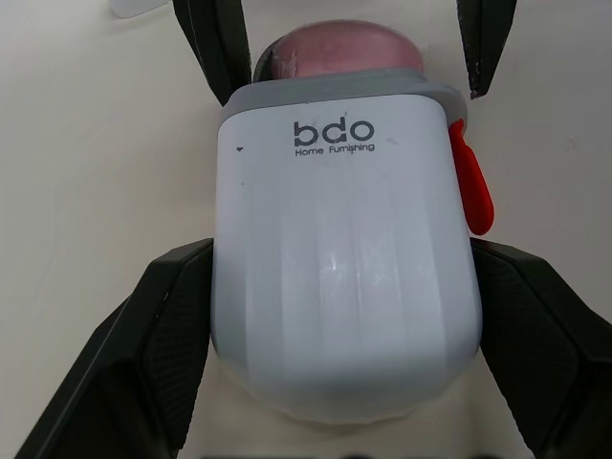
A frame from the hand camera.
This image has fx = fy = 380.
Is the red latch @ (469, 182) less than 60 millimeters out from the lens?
No

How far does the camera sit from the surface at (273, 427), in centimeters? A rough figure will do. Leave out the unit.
8

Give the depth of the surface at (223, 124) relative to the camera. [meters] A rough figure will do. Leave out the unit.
0.10

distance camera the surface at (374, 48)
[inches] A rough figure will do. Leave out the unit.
5

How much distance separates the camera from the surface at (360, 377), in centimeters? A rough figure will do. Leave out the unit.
7

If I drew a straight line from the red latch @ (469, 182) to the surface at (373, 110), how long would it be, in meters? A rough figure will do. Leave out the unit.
0.04

